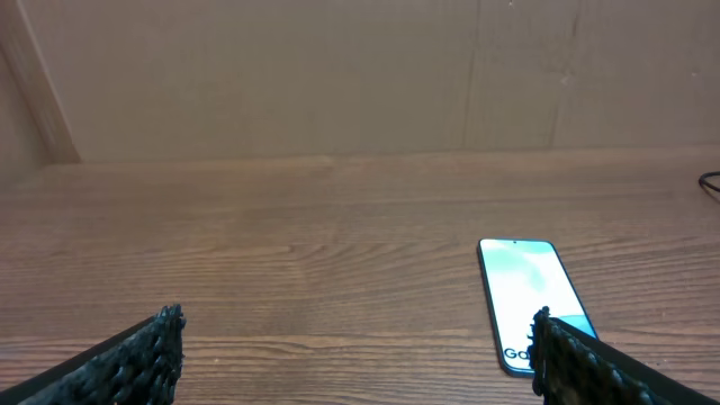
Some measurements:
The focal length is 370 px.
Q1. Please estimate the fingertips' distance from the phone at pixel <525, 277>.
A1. 0.290 metres.

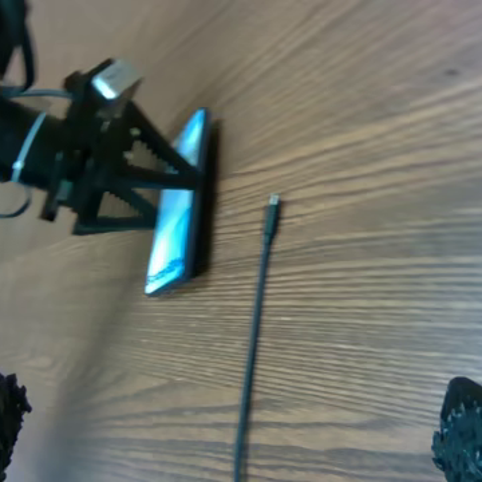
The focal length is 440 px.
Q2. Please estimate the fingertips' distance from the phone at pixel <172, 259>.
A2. 0.240 metres.

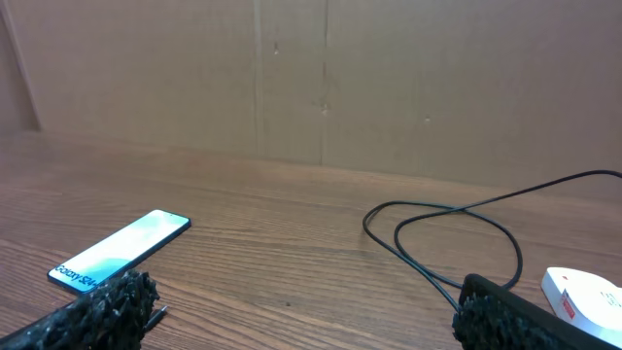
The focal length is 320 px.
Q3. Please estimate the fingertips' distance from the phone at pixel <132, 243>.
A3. 0.391 metres.

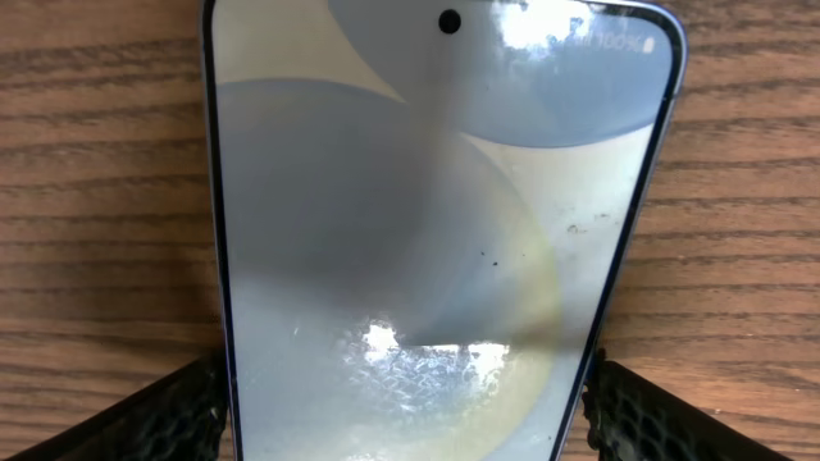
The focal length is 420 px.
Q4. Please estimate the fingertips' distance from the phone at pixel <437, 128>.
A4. 0.058 metres.

